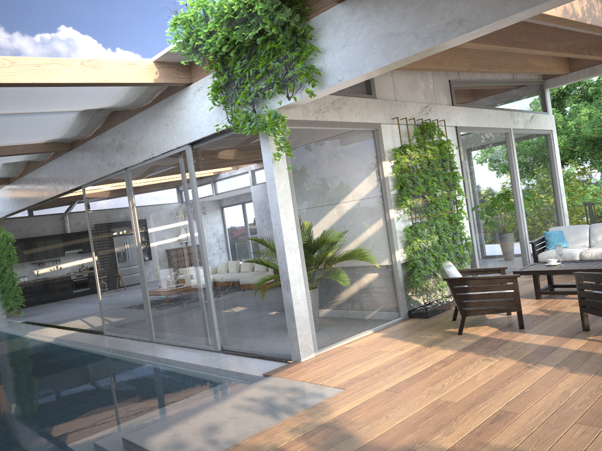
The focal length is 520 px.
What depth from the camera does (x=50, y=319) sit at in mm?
13080

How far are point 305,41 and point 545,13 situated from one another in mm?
2526

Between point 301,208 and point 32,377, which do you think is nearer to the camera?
point 301,208

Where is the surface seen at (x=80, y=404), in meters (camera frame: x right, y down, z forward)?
(-2.35, 1.91, 5.56)

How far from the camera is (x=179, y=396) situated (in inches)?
209

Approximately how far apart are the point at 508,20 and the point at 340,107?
292cm

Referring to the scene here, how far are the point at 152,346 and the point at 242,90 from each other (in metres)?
4.22

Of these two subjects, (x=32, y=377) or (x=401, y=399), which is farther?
(x=32, y=377)

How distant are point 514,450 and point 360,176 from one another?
4137 mm

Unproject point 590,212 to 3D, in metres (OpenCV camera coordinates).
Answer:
(7.61, -0.35, 13.70)

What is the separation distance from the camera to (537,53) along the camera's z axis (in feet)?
25.0

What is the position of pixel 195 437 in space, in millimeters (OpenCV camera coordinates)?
(-800, 1612, 3954)

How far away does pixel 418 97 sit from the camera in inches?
304

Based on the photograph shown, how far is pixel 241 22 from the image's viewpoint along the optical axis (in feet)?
16.8

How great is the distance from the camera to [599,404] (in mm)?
3492

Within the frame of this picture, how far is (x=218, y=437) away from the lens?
12.8 feet

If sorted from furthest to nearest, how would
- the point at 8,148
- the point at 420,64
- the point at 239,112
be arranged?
the point at 8,148, the point at 420,64, the point at 239,112

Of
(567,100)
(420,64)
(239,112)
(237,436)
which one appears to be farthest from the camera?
(567,100)

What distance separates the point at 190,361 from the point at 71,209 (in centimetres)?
1430

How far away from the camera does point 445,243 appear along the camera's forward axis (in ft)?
24.8

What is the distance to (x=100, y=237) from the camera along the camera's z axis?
9085 millimetres

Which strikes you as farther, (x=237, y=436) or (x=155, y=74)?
(x=155, y=74)

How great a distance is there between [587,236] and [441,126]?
3.15 meters
